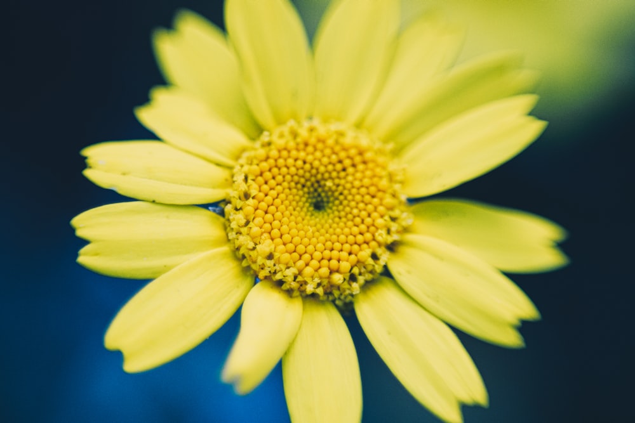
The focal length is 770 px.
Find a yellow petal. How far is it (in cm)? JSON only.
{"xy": [493, 234], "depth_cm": 6.2}
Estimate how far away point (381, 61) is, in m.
0.065
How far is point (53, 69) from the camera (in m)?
0.081
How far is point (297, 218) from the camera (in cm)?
6.6
